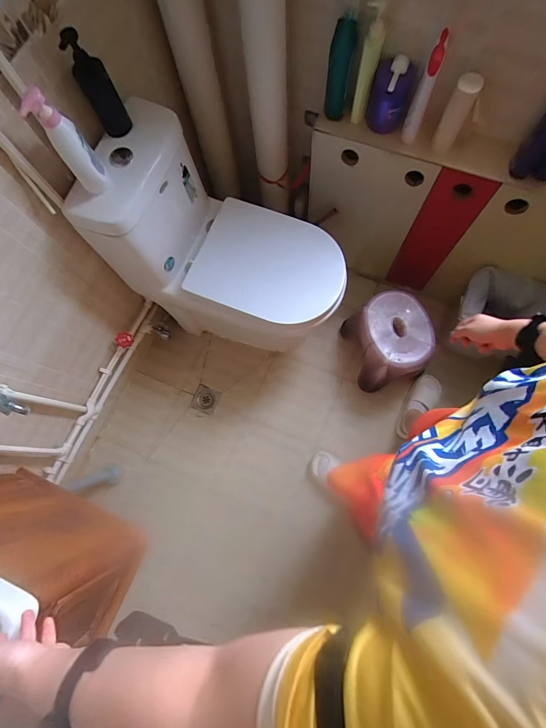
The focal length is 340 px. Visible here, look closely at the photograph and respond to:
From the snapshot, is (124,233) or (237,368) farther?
(237,368)

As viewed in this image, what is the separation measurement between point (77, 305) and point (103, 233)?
0.894ft

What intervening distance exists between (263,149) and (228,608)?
1.526m

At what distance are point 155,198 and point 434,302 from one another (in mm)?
1033

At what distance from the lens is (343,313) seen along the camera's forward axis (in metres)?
1.364

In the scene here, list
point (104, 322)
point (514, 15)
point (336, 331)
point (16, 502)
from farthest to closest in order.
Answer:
1. point (336, 331)
2. point (104, 322)
3. point (16, 502)
4. point (514, 15)

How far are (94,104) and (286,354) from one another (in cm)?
92.2

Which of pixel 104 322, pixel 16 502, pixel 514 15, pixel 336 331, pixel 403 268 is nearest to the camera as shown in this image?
pixel 514 15

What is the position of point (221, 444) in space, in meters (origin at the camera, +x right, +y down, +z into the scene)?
(-0.192, 0.299, 1.267)

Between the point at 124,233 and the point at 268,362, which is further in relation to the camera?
the point at 268,362

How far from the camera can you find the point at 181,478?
1.239 m

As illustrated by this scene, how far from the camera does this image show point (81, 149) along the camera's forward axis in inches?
26.63

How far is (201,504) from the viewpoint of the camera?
1.239m

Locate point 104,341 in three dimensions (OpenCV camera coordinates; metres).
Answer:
(-0.562, -0.075, 1.145)

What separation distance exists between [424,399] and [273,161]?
3.190ft

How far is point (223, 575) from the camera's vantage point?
120.3cm

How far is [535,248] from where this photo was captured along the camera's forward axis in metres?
0.972

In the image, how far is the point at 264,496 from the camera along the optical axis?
1.274 metres

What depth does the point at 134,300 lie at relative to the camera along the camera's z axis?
1206 millimetres

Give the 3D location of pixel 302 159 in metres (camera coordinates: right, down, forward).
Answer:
(0.095, -0.651, 1.098)

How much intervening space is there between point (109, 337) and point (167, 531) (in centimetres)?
70.4

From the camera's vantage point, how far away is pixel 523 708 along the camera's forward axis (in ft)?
0.408

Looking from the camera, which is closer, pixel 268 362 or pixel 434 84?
pixel 434 84
